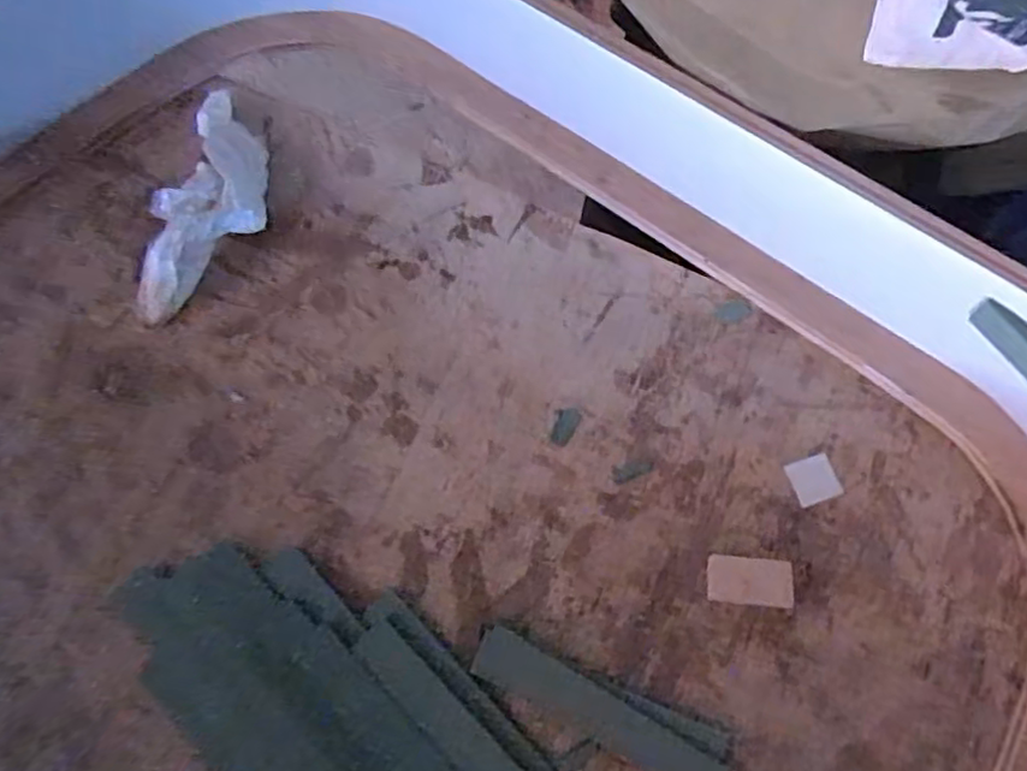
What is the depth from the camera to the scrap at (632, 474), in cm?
39.9
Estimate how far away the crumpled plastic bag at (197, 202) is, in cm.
45.2
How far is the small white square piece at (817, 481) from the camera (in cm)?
40.3
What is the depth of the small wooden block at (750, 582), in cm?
37.4
